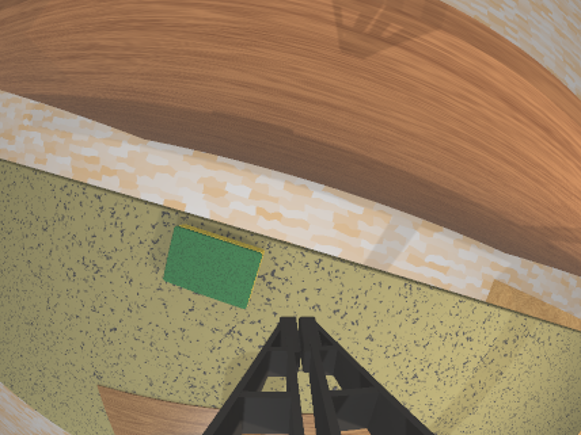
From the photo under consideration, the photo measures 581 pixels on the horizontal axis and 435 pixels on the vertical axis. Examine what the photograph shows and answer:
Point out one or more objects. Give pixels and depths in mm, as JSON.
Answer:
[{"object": "sponge", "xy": [212, 264], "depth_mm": 318}]

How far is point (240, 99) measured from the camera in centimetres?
31.8

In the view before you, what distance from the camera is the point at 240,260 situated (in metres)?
0.32

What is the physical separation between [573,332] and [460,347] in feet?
1.09

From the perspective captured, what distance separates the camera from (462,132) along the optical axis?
20.5 centimetres

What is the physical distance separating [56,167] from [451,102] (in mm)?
1701

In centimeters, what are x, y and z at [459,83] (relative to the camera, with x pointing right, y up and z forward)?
(10.2, 8.3, 14.0)

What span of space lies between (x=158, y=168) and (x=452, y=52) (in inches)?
49.22

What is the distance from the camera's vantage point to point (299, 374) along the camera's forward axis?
1.171 ft

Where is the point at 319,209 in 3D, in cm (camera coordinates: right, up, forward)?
(11.9, 3.4, 117.0)

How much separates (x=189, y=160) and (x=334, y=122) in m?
0.99

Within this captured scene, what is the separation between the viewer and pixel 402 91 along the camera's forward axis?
183mm

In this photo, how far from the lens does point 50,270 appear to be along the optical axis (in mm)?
353

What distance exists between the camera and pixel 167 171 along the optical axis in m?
1.17

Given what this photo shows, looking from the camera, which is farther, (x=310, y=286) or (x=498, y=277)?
(x=498, y=277)

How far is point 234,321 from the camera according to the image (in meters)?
0.35

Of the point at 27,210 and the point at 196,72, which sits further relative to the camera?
the point at 27,210

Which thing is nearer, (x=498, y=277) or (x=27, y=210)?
(x=27, y=210)
